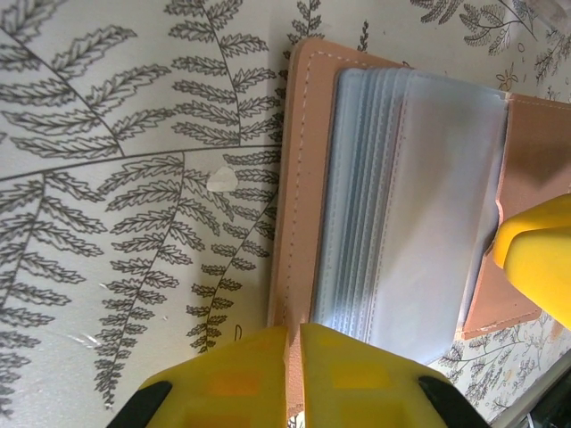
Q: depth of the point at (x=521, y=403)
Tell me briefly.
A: About 28.6 cm.
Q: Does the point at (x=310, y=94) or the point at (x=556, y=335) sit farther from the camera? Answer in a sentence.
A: The point at (x=556, y=335) is more distant.
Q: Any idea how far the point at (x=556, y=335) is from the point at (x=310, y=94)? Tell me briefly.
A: About 34.1 cm.
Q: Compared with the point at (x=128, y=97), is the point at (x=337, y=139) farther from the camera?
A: Yep
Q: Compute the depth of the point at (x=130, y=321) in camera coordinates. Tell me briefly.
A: Somewhere near 7.3 cm.
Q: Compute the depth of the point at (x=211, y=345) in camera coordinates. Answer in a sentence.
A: I'd say 8.7 cm.
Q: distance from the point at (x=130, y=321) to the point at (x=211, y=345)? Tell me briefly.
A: Best guess: 2.2 cm.
